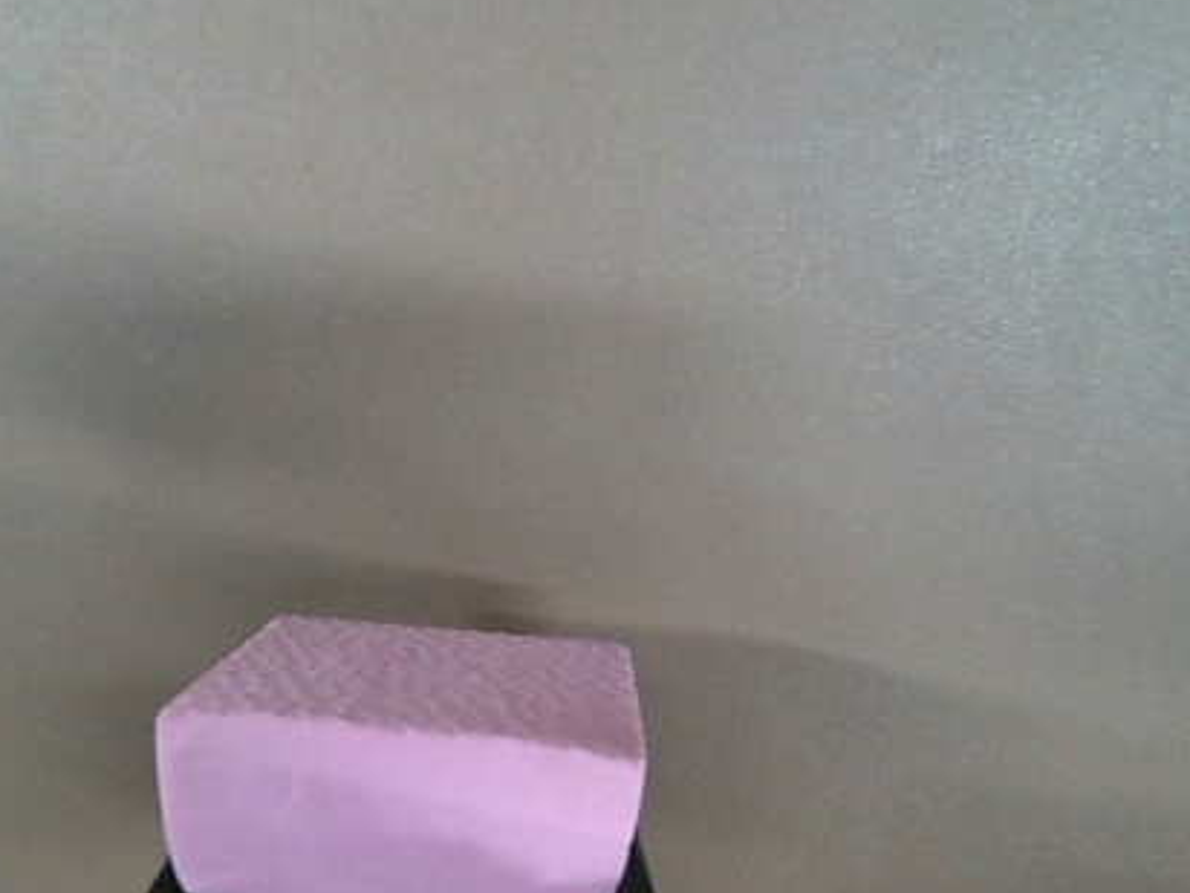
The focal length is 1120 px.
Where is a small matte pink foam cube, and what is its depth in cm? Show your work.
Location: (423, 787)
Opposite edges: (159, 759), (636, 812)
Apparent size = √((636 - 159)² + (812 - 759)²) = 480 px
Actual size ≈ 5.4 cm
Depth = focal length × actual size / apparent size = 1120 × 5.4 / 480 = 12.6 cm
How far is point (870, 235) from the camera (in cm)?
20.7
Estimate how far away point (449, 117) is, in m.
0.215
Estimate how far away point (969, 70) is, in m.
0.199
